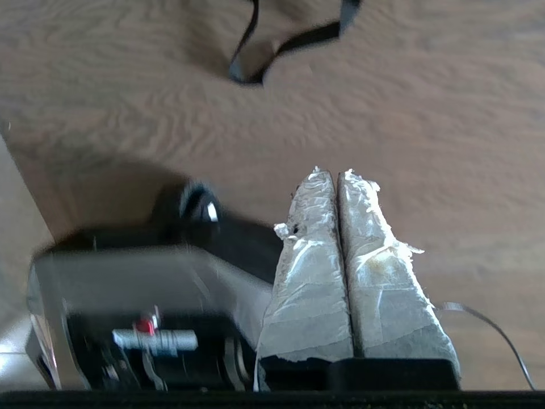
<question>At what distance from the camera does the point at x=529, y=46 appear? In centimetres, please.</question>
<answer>~45.7 cm.</answer>
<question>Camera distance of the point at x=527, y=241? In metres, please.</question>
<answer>~0.574 m.</answer>
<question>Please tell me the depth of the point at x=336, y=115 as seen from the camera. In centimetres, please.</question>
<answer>~56.5 cm.</answer>
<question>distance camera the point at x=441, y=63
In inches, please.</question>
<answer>~19.4 in.</answer>
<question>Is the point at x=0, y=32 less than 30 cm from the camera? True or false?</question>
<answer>False.</answer>
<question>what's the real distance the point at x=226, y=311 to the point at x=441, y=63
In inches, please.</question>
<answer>~17.4 in.</answer>
